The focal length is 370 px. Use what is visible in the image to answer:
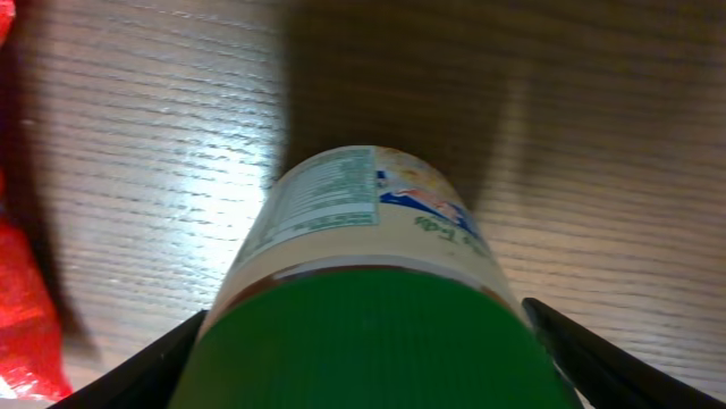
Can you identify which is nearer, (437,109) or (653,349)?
(437,109)

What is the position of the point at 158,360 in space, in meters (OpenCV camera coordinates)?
(-0.039, 0.030, 0.070)

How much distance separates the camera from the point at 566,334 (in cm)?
7.4

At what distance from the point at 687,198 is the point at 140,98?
170 mm

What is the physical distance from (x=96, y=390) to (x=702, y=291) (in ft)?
0.605

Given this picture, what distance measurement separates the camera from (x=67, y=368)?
5.93 inches

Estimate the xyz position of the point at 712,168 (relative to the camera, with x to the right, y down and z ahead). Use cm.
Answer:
(10.9, -1.1, 11.3)

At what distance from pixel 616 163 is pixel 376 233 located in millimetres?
91

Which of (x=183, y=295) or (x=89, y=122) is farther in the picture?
(x=183, y=295)

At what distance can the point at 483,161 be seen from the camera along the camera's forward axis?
11.1 centimetres

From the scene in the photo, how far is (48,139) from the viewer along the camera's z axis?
108 mm

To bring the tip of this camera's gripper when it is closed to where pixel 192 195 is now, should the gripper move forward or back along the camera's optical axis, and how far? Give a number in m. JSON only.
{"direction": "forward", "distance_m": 0.022}

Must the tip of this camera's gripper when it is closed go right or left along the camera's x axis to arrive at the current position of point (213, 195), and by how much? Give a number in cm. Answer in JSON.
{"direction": "left", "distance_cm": 4.6}

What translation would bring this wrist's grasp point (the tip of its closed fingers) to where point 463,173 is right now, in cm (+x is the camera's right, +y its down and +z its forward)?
(3.2, -4.4, 1.8)

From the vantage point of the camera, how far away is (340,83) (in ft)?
0.333

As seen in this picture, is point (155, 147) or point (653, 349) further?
point (653, 349)

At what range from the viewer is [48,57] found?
0.098m

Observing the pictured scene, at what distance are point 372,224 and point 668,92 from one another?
0.321 feet

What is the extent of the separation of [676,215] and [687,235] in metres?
0.010

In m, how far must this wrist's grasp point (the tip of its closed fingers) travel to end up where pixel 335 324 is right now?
0.048

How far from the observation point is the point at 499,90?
10.2 centimetres

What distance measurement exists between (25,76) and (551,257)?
6.66 inches

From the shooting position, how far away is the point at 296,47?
0.097 m

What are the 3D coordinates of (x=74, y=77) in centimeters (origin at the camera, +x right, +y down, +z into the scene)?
(-7.9, -3.4, 10.0)

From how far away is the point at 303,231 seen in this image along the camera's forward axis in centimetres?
6.9
